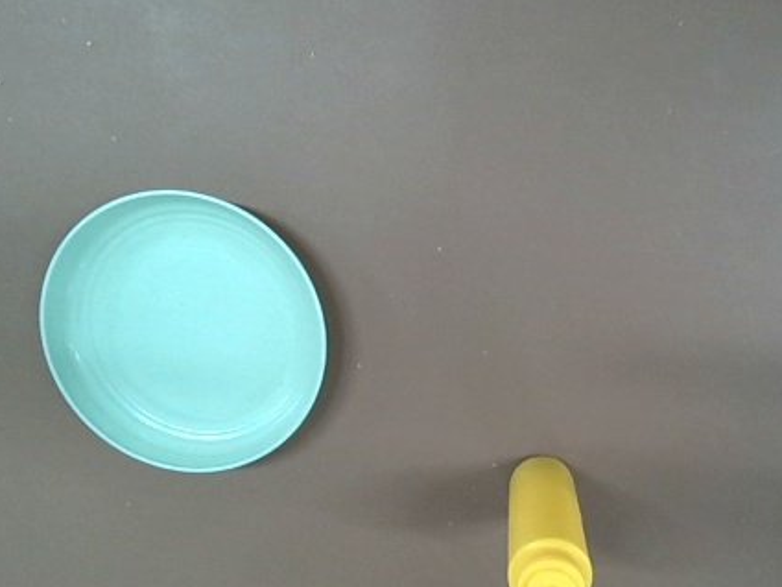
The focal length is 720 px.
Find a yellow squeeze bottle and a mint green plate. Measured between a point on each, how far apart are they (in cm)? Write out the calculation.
Yellow squeeze bottle: at (548, 543), depth ≈ 40.0 cm
Mint green plate: at (187, 340), depth ≈ 50.9 cm
Gap across the image ≈ 27.6 cm
Depth gap = 50.9 - 40.0 = 10.9 cm
Total distance = √(gap across the image² + depth gap²) = √(27.6² + 10.9²) = 29.7 cm
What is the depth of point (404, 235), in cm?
49.3
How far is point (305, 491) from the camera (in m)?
0.541
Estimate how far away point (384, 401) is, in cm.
52.3
